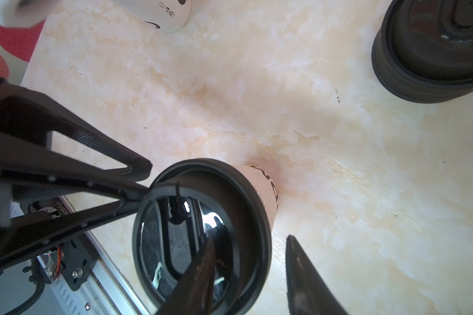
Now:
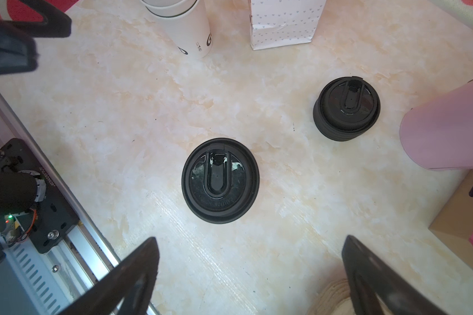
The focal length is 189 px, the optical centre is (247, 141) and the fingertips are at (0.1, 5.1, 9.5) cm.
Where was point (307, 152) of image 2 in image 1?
[369, 136]
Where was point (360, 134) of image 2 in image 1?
out of view
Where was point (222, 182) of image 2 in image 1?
[190, 257]
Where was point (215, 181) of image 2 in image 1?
[177, 256]
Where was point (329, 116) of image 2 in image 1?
[412, 57]
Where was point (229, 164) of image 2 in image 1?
[195, 221]
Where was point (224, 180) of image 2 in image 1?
[192, 253]
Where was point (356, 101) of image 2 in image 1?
out of view
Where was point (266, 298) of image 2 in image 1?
out of view
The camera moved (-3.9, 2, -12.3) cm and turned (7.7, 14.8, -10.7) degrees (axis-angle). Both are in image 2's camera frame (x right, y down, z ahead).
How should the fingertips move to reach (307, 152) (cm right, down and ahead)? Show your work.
Same point in image 1: (369, 136)
Lens distortion: small
Without the rotation = (369, 136) rotated by (-7.7, -14.8, 10.7) degrees = (306, 177)
Disparity in y = 177 - 152 = 25 px
Pixels from centre = 177 - 141 = 36 px
Depth = (focal length * move down - pixels from centre * move ahead) / disparity = (189 * 2 - 36 * (-12.3)) / 25 = (378 - (-442.8)) / 25 = 820.8 / 25 = 32.8 cm
Right of the camera ≈ 10.3 cm
Down from the camera ≈ 1.8 cm
Offset = (right, down, depth) - fingertips = (10.3, 1.8, 32.8) - (0.1, 5.1, 9.5) = (10.2, -3.3, 23.3) cm
Between the fingers? no
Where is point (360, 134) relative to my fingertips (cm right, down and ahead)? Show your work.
Same point in image 1: out of view, so can't triangulate
Estimated depth ≈ 28.6 cm
Right of the camera = (x - centre x) * depth / focal length = (360 - 247) * 28.6 / 189 = 17.1 cm
Down from the camera = (y - centre y) * depth / focal length = (134 - 141) * 28.6 / 189 = -1.1 cm
Offset = (right, down, depth) - fingertips = (17.1, -1.1, 28.6) - (0.1, 5.1, 9.5) = (17.0, -6.2, 19.1) cm
Between the fingers? no
